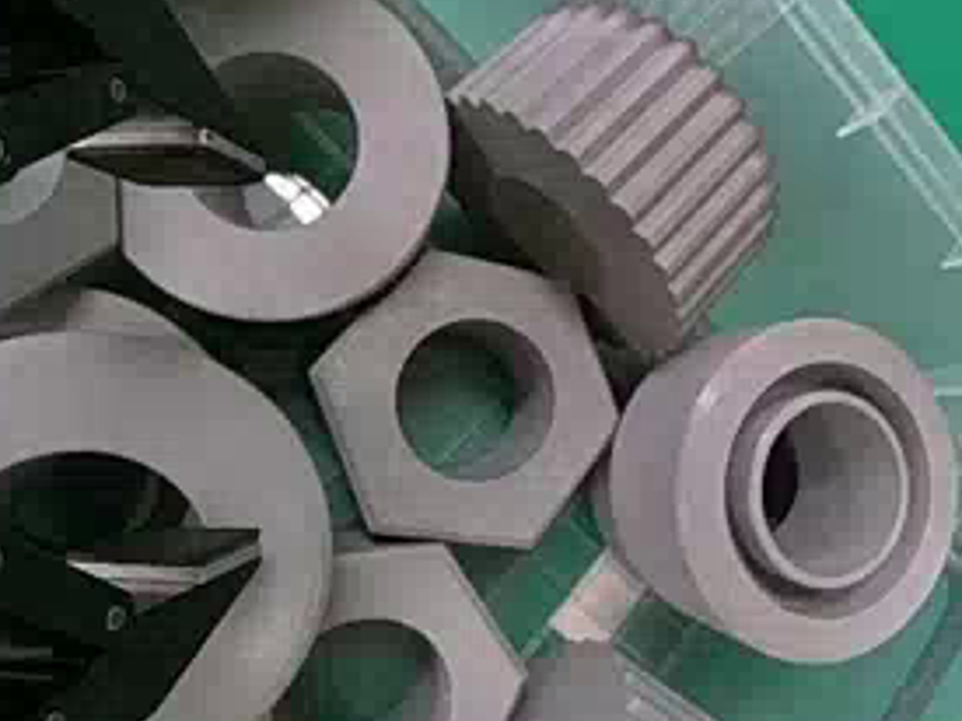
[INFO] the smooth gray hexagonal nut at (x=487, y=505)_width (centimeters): 8
